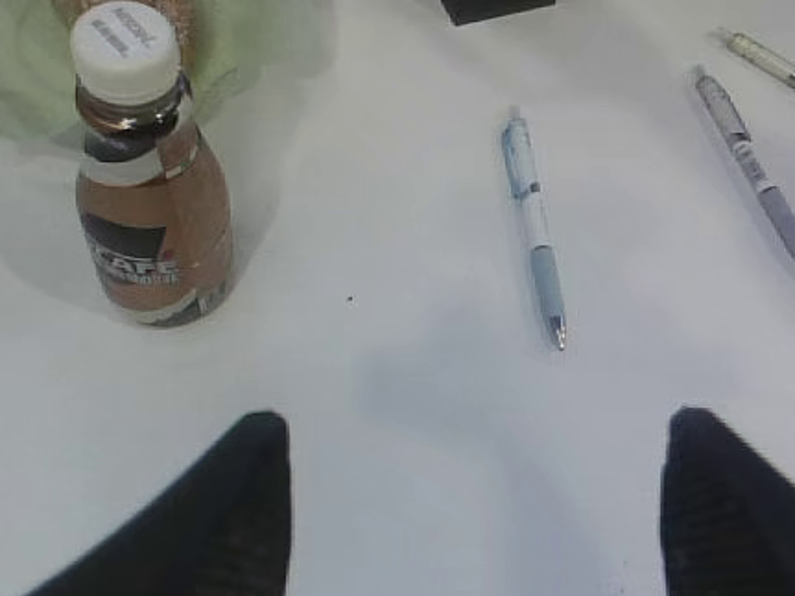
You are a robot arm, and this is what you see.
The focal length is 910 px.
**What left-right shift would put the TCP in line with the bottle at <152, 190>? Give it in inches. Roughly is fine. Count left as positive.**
5

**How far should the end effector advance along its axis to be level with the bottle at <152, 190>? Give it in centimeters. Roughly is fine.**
21

